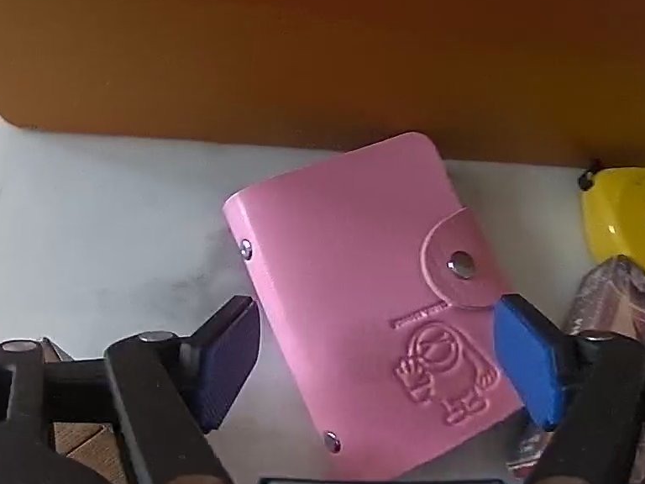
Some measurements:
camera to the orange box at pixel [133, 5] distance pls
(Unit: centimetres) A rough figure will do.
Answer:
It's about 15 centimeters away.
From this photo, how wide is the pink card wallet at pixel [376, 278], in centimetres? A rough figure will do.
Answer:
About 7 centimeters, judging by the image.
How far away from the viewer does the pink card wallet at pixel [376, 278] sit, in centimetres? A rough figure will do.
Answer:
Depth: 19 centimeters.
